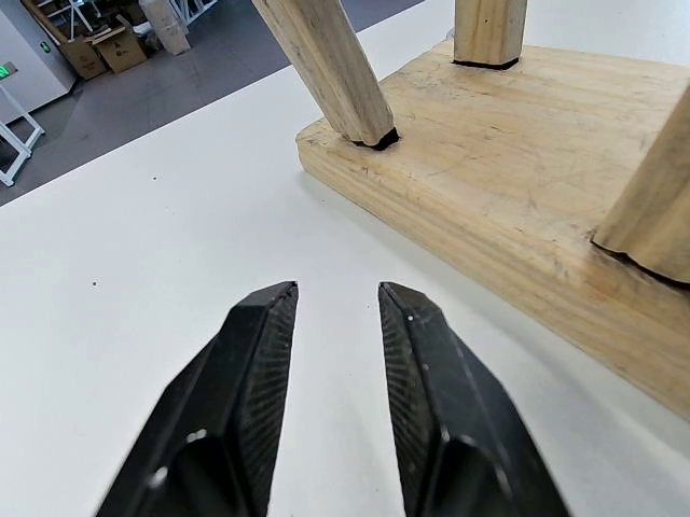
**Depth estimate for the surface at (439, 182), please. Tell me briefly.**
Close to 143 millimetres.

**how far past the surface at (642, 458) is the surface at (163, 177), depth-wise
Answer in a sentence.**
Depth difference is 187 millimetres.

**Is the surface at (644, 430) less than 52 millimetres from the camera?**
No

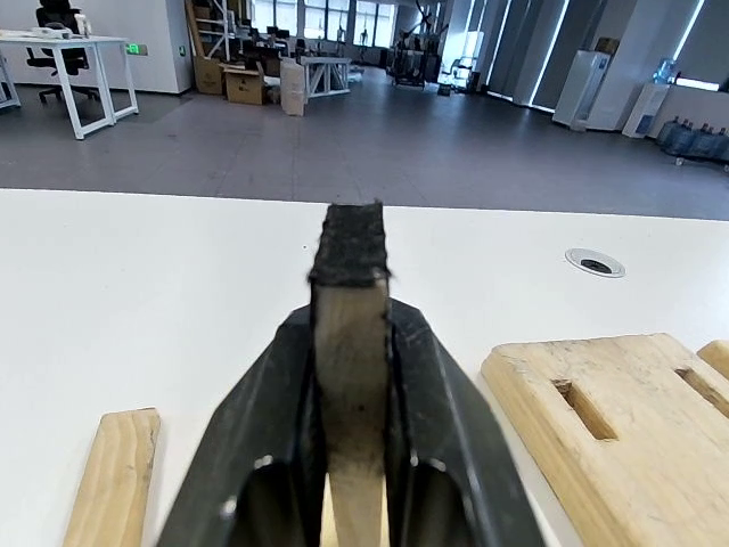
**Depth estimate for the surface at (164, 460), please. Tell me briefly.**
Close to 164 millimetres.

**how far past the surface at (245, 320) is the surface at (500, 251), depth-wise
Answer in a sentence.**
Depth difference is 129 millimetres.

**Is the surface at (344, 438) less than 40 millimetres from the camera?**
No

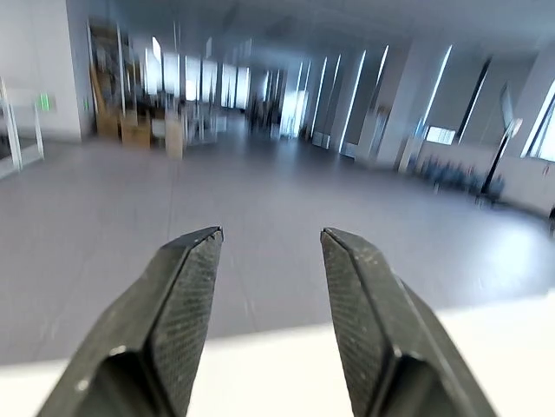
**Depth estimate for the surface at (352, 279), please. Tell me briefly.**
Close to 68 millimetres.

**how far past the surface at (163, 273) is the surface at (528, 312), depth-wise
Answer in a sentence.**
Depth difference is 552 millimetres.

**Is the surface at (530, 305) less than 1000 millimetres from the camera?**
Yes

